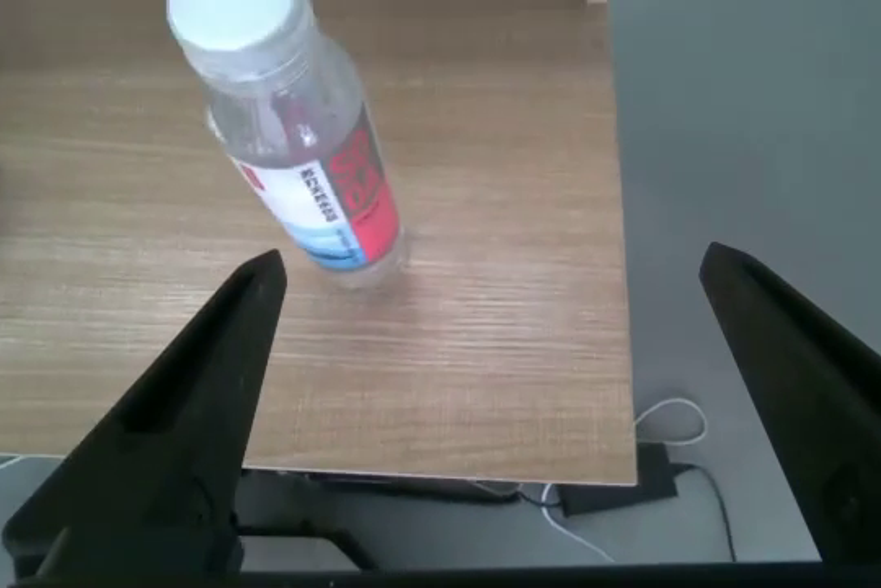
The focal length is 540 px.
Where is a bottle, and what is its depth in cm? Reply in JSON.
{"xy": [289, 116], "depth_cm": 17.4}
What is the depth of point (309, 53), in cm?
16.4
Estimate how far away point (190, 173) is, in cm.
36.2
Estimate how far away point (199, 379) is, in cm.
8.3
